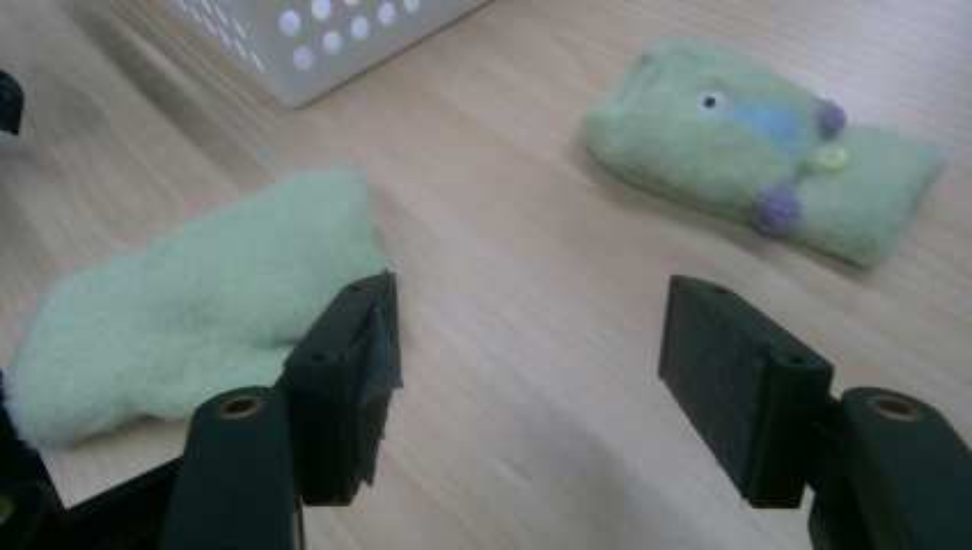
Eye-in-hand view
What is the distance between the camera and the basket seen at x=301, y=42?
About 21 cm from the camera.
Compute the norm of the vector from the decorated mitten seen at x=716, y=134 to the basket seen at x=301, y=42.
That's roughly 17 cm.
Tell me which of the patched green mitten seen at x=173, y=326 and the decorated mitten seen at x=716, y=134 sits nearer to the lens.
The patched green mitten is closer.
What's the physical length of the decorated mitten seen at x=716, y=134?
It comes to about 11 cm.
